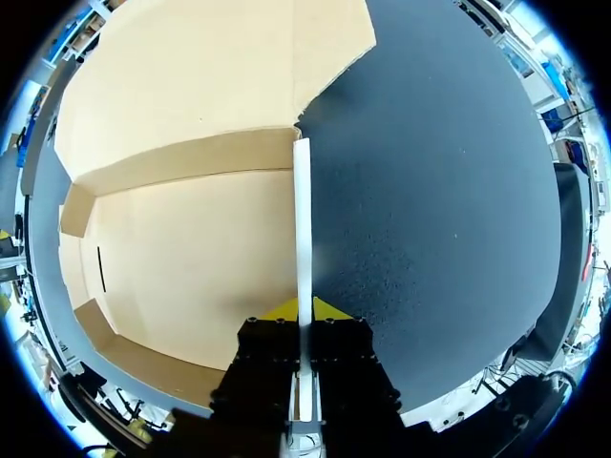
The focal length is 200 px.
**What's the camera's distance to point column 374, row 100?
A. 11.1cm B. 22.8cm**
A

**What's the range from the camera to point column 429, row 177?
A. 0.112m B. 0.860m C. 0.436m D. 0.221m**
A

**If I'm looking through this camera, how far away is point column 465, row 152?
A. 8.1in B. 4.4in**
B

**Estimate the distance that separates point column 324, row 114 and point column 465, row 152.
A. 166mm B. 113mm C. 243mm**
B

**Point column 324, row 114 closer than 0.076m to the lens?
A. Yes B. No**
B

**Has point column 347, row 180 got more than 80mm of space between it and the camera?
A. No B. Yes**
B

